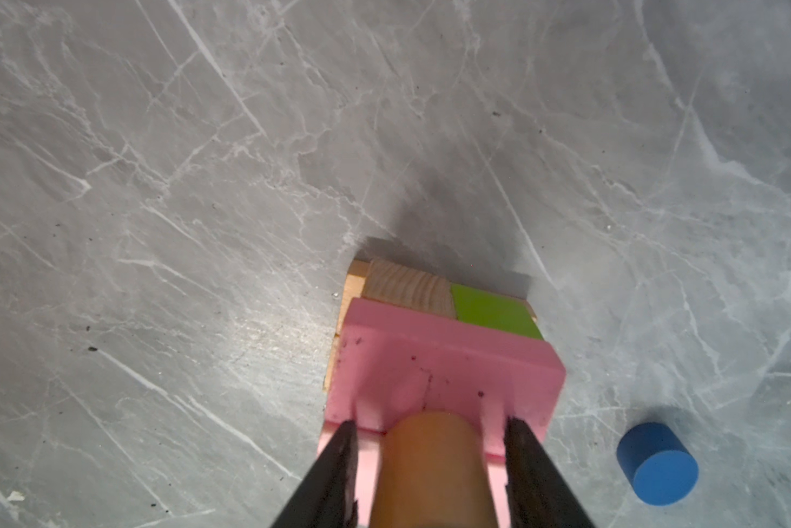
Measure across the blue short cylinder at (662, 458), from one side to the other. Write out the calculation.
Actual span ≈ 2.8 cm
Edges: (631, 484), (681, 443)
Apparent span = √((681 − 631)² + (484 − 443)²) = 65 px
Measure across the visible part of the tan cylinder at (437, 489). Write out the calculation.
Actual span ≈ 2.5 cm
Edges: (376, 489), (489, 489)
Apparent span = 489 − 376 = 113 px
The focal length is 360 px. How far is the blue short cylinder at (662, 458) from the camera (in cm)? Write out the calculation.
Depth = focal length × actual span ÷ apparent span = 360 × 2.8 ÷ 65 = 15.5 cm
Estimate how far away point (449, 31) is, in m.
0.129
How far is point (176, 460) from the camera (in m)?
0.170
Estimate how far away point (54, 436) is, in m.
0.164
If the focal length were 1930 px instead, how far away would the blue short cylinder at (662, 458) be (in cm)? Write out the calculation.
Depth = focal length × actual span ÷ apparent span = 1930 × 2.8 ÷ 65 = 83.1 cm
